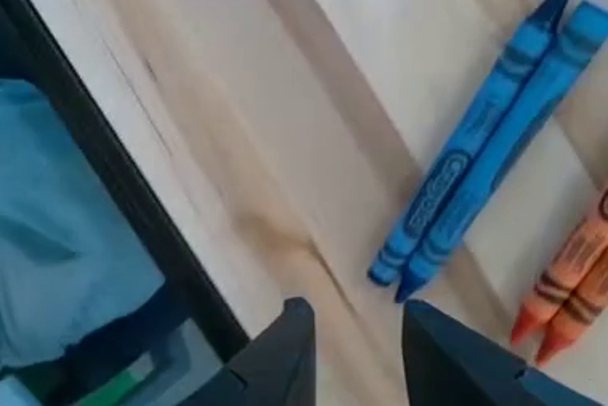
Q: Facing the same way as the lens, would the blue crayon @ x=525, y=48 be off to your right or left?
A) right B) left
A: A
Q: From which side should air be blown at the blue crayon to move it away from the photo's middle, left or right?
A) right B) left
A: B
